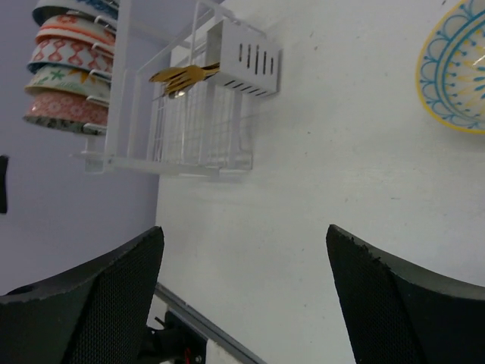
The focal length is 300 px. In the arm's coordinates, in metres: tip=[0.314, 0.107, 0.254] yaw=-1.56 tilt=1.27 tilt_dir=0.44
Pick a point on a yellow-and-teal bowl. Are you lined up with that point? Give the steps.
Yellow-and-teal bowl: at (455, 68)
Where the gripper would land, going straight down: (441, 230)
Gap right in the picture ≈ 0.035 m
Gap up in the picture ≈ 0.150 m
Picture right, in the arm's axes = (cos(yaw), sin(yaw)) = (cos(-1.56), sin(-1.56)) = (0.011, -1.000)
Picture up, in the arm's axes = (-sin(yaw), cos(yaw)) = (1.000, 0.011)
Move = gap right * picture right + gap up * picture up = 0.035 * (0.011, -1.000) + 0.150 * (1.000, 0.011) = (0.150, -0.033) m
Goal = tip + move = (0.314, 0.107) + (0.150, -0.033) = (0.464, 0.074) m
Distance to move = sqrt(0.150^2 + (-0.033)^2) = 0.154 m
Lined up (within 0.02 m)? 0.154 >= 0.02, so no
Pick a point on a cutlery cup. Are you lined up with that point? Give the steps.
Cutlery cup: at (246, 64)
Where the gripper would land, going straight down: (441, 230)
Gap right in the picture ≈ -0.208 m
Gap up in the picture ≈ 0.249 m
Picture right, in the arm's axes = (cos(yaw), sin(yaw)) = (cos(-1.56), sin(-1.56)) = (0.011, -1.000)
Picture up, in the arm's axes = (-sin(yaw), cos(yaw)) = (1.000, 0.011)
Move = gap right * picture right + gap up * picture up = -0.208 * (0.011, -1.000) + 0.249 * (1.000, 0.011) = (0.247, 0.211) m
Goal = tip + move = (0.314, 0.107) + (0.247, 0.211) = (0.561, 0.318) m
Distance to move = sqrt(0.247^2 + 0.211^2) = 0.325 m
Lined up (within 0.02 m)? 0.325 >= 0.02, so no
